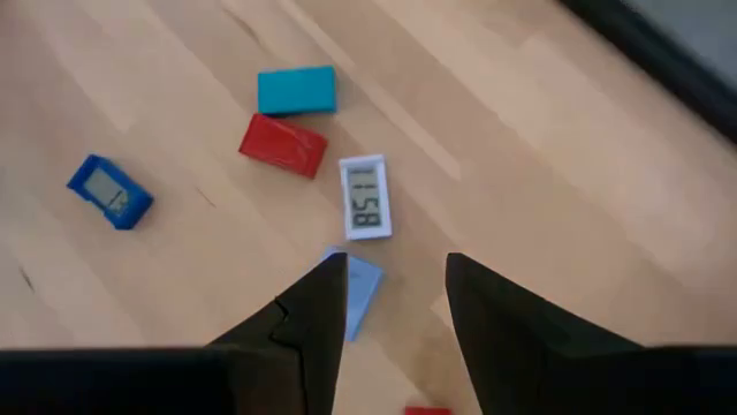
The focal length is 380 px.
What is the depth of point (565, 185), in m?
0.279
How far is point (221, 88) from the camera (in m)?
0.320
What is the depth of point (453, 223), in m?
0.285
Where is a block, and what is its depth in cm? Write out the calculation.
Position in the image: (295, 90)
Edges: (258, 93), (335, 88)
Size in pixels = √((335 - 258)² + (93 - 88)²) = 77 px
Real size ≈ 6.2 cm
Distance from the camera = focal length × real size / size in pixels = 380 × 6.2 / 77 = 30.6 cm
